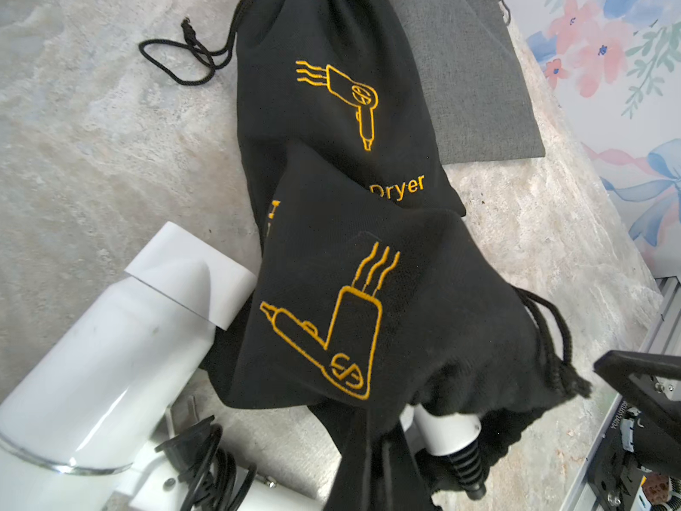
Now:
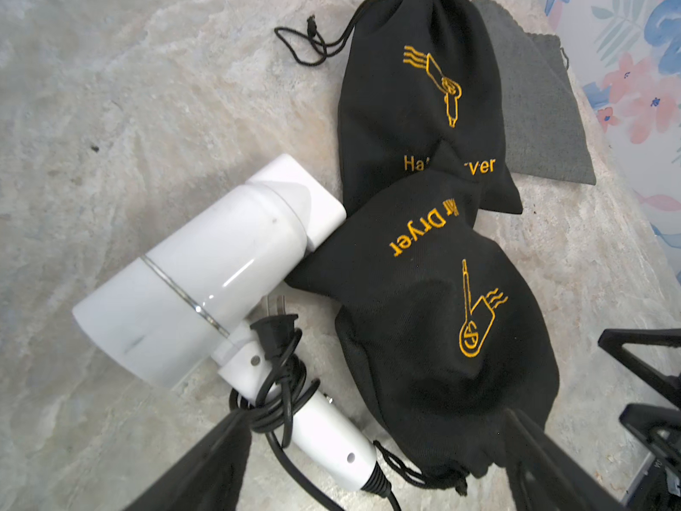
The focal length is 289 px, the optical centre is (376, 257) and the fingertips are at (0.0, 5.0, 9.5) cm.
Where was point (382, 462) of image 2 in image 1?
out of view
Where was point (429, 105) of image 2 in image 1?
[338, 128]
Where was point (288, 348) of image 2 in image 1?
[204, 462]
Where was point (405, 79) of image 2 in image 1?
[305, 101]
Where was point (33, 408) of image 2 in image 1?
out of view
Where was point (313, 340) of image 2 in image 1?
[248, 414]
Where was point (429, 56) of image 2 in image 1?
[328, 68]
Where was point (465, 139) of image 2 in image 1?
[386, 159]
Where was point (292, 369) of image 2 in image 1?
[214, 483]
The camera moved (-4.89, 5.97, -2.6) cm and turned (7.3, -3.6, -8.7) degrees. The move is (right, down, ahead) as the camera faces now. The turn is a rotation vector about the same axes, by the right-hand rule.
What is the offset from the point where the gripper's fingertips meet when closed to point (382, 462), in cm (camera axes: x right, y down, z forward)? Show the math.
Same point in image 1: out of view, so can't triangulate
Depth by eye ~ 23.2 cm
Right of the camera ~ 0.5 cm
Down from the camera ~ 15.4 cm
Offset = (right, down, depth) - fingertips = (0.5, 15.4, 23.2) - (0.0, 5.0, 9.5) = (0.5, 10.4, 13.7) cm
Between the fingers? no
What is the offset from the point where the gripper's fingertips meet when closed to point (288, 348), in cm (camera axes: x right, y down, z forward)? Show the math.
Same point in image 1: (204, 462)
Lens distortion: small
Corrected for the turn = (204, 462) rotated by (-7.3, 3.6, 8.7) degrees = (179, 483)
Disparity in y = 483 - 348 = 135 px
Pixels from centre = 483 - 257 = 226 px
Depth = (focal length * move down - pixels from centre * move ahead) / disparity = (289 * 5.97 - 226 * (-2.6)) / 135 = (1725.33 - (-587.6)) / 135 = 2312.93 / 135 = 17.1 cm
Right of the camera ~ -5.2 cm
Down from the camera ~ 5.1 cm
Offset = (right, down, depth) - fingertips = (-5.2, 5.1, 17.1) - (0.0, 5.0, 9.5) = (-5.2, 0.1, 7.6) cm
Between the fingers? no
